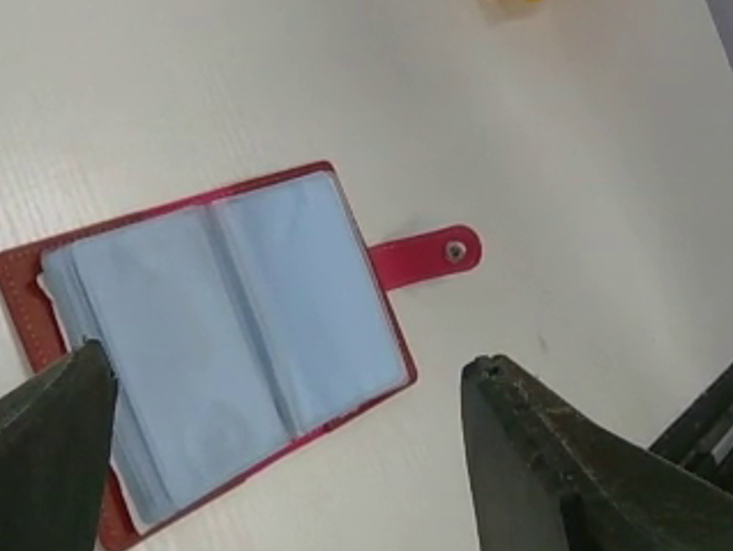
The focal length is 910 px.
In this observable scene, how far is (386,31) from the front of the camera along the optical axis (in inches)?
17.56

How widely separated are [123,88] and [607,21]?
1.296ft

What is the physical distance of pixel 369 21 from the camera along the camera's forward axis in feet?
1.439

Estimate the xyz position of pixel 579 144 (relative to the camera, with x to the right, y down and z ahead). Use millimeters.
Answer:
(129, -80, 551)

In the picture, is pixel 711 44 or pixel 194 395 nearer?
pixel 194 395

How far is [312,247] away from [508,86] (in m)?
0.203

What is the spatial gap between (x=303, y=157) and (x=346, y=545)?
0.526 ft

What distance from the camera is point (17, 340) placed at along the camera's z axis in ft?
0.921

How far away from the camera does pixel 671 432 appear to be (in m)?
0.553

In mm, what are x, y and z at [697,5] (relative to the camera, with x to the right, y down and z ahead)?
(267, -218, 734)

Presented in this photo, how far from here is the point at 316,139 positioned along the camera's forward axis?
0.394 m

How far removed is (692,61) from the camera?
27.57 inches

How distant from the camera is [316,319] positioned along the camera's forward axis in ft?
1.164

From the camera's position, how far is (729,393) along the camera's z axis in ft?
2.038

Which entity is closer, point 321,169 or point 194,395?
point 194,395

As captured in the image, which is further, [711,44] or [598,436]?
[711,44]

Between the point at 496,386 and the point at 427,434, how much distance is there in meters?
0.280

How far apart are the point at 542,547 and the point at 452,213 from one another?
358 mm

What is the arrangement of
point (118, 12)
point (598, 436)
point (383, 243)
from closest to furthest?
1. point (598, 436)
2. point (118, 12)
3. point (383, 243)

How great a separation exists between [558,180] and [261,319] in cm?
25.0

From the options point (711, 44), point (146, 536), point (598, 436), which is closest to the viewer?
point (598, 436)

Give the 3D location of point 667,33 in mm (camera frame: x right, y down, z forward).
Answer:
(224, -181, 677)

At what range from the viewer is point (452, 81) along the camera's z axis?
475 millimetres
